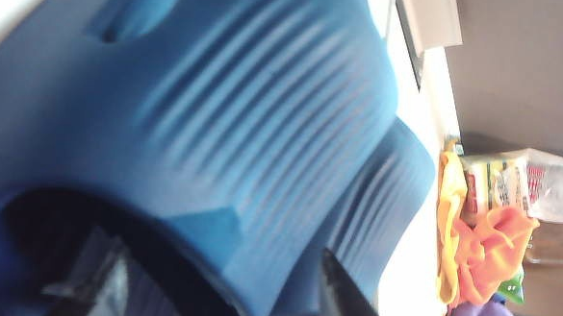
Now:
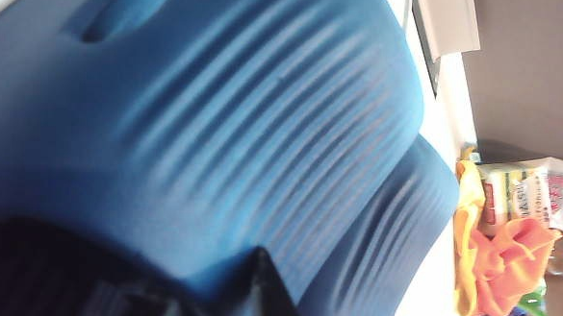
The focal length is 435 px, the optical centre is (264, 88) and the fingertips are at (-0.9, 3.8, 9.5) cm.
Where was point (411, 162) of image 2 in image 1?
[391, 143]
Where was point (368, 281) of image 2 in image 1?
[352, 250]
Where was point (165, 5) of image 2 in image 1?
[172, 8]
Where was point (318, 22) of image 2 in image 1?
[304, 23]
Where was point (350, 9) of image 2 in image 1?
[332, 11]
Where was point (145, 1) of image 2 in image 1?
[155, 5]
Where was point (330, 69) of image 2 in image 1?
[316, 63]
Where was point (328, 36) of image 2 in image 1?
[313, 35]
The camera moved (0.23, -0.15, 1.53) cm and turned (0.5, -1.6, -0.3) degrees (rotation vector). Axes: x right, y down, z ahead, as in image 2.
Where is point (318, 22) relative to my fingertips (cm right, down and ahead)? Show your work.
In image 1: (304, 23)
Lens distortion: small
Without the rotation = (304, 23) rotated by (-0.5, 1.6, 0.3) degrees = (317, 27)
Shift in y = 27 - 22 = 5 px, too small to triangulate
Depth ≈ 10.8 cm
Right of the camera = (x - centre x) × depth / focal length = (318 - 264) × 10.8 / 435 = 1.3 cm
Down from the camera = (y - centre y) × depth / focal length = (22 - 88) × 10.8 / 435 = -1.6 cm
Offset = (right, down, depth) - fingertips = (1.3, -1.6, 10.8) - (-0.9, 3.8, 9.5) = (2.2, -5.4, 1.3) cm
Would closing now pinch that exact spot? no
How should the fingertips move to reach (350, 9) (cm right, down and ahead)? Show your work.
In image 1: (332, 11)
Lens distortion: small
Without the rotation = (332, 11) rotated by (-0.5, 1.6, 0.3) degrees = (345, 15)
Shift in y = 15 - 9 = 6 px, too small to triangulate
Depth ≈ 11.2 cm
Right of the camera = (x - centre x) × depth / focal length = (350 - 264) × 11.2 / 435 = 2.2 cm
Down from the camera = (y - centre y) × depth / focal length = (9 - 88) × 11.2 / 435 = -2.0 cm
Offset = (right, down, depth) - fingertips = (2.2, -2.0, 11.2) - (-0.9, 3.8, 9.5) = (3.1, -5.8, 1.7) cm
Would closing now pinch that exact spot? no
